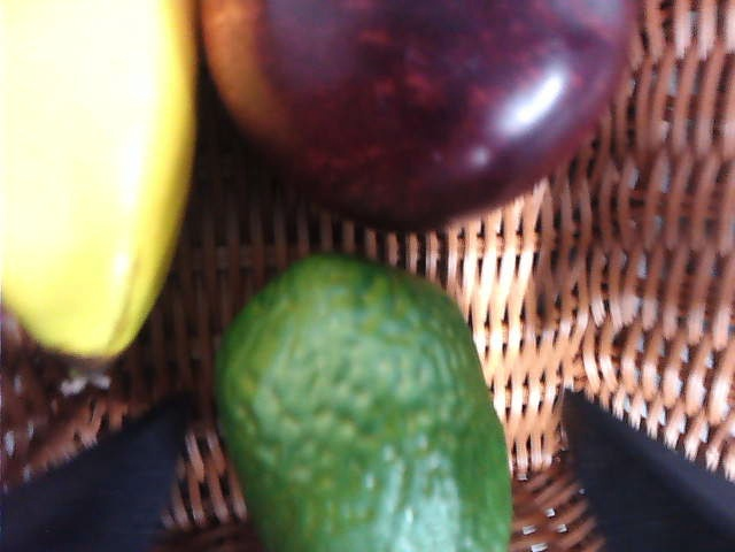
Say how much deeper the spot at pixel (485, 271) sits than the yellow banana seen at (92, 173). -> 6.2 cm.
Which is at less depth: the spot at pixel (704, 449) or the glossy dark maroon round fruit seen at (426, 104)? -> The glossy dark maroon round fruit seen at (426, 104).
In the actual world, the spot at pixel (704, 449) is how far from the glossy dark maroon round fruit seen at (426, 104)? -> 11.4 cm.
Work out how far the spot at pixel (76, 35) is from the camera's viewpoint. -> 8.0 cm.
The spot at pixel (454, 392) is how far from the camera? -> 9.6 cm.
Estimate how far from the lens the spot at pixel (198, 56) is. -> 9.3 cm.
Give me the range from the camera to the spot at pixel (354, 300). -> 9.5 cm.
Depth of the spot at pixel (44, 280) from the viewer? -> 8.8 cm.
